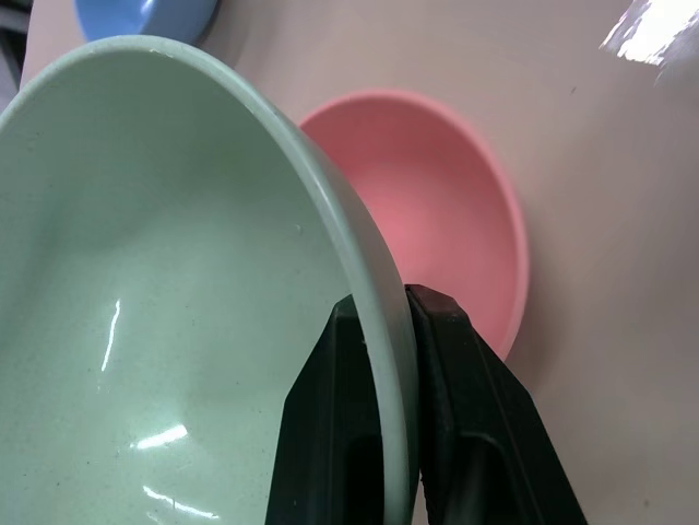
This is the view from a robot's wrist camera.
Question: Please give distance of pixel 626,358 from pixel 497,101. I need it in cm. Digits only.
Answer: 12.0

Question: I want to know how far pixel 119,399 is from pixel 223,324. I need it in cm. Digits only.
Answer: 5.2

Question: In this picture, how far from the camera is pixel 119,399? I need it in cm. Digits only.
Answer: 15.1

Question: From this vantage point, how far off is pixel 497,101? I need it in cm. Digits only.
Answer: 19.3

